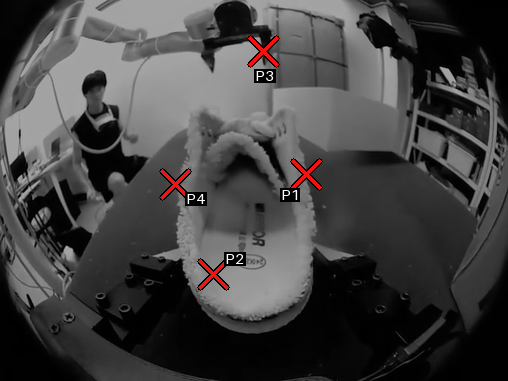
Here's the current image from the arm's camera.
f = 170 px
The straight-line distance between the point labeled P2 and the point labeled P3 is 29 centimeters.
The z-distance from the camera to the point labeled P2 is 7 centimeters.
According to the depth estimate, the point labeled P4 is 22 centimeters from the camera.
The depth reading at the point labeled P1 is 24 centimeters.
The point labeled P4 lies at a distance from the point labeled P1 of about 19 centimeters.
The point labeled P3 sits 20 centimeters from the camera.
